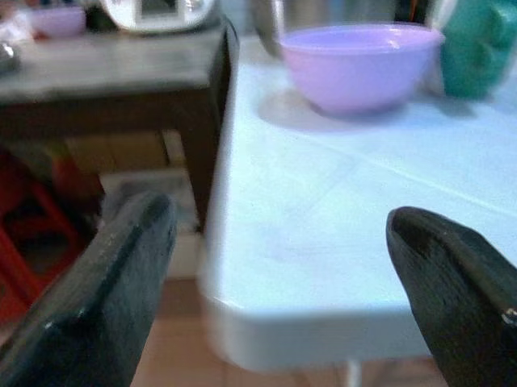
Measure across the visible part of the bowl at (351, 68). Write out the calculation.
Physical size ≈ 12.4 cm
Opposite edges: (291, 75), (435, 60)
Apparent size = √((435 - 291)² + (75 - 60)²) = 145 px
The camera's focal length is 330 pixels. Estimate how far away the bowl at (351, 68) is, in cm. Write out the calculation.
Distance from the camera = focal length · physical size / apparent size = 330 · 12.4 / 145 = 28.2 cm
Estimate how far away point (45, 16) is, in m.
0.857
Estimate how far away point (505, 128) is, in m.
0.271
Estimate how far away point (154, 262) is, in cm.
8.2
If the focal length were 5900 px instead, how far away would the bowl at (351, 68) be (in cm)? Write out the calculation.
Distance from the camera = focal length · physical size / apparent size = 5900 · 12.4 / 145 = 504.6 cm
